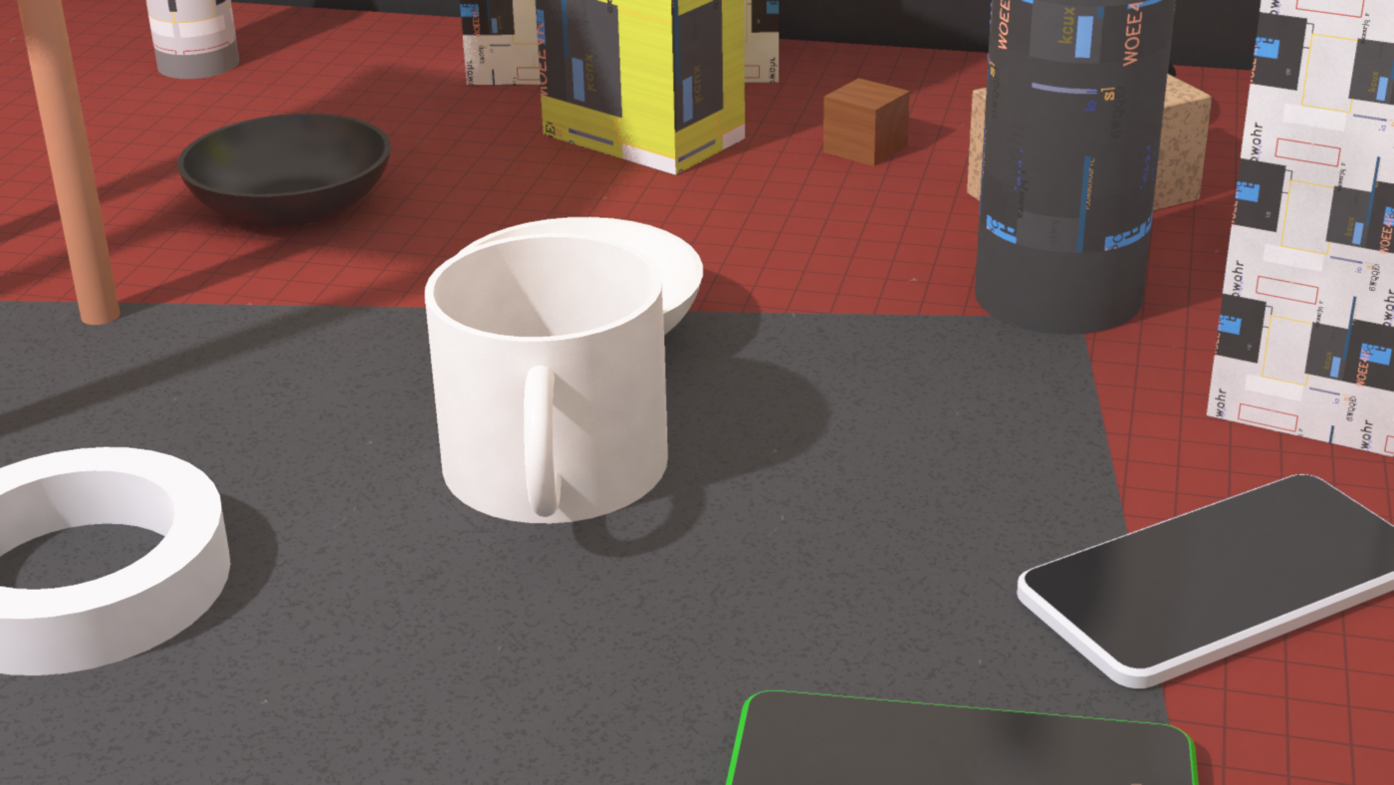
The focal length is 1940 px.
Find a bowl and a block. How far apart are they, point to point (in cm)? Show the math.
Bowl: at (285, 167), depth ≈ 101.6 cm
Block: at (865, 122), depth ≈ 101.2 cm
Offset in the image plane ≈ 30.4 cm
Depth offset = 101.6 − 101.2 = 0.4 cm
Total distance = √(offset in the image plane² + depth offset²) = √(30.4² + 0.4²) = 30.4 cm
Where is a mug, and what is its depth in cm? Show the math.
Location: (549, 377)
Opposite edges: (434, 387), (664, 368)
Span in the image = √((664 − 434)² + (387 − 368)²) = 231 px
Real span ≈ 8.7 cm
Distance = focal length × real span ÷ span in the image = 1940 × 8.7 ÷ 231 = 73.1 cm
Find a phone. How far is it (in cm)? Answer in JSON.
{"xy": [1214, 580], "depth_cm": 68.2}
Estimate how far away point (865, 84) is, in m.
1.04
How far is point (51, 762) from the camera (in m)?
0.62
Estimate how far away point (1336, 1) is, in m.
0.69
